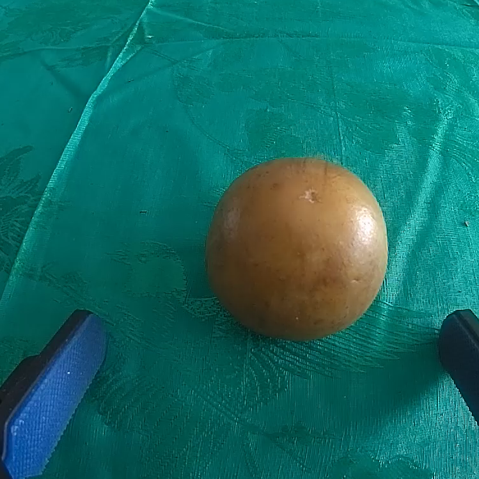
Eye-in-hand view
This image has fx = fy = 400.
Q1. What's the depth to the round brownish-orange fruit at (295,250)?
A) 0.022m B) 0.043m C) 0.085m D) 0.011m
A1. C

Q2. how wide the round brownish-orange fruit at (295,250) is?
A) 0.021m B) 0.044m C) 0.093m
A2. B

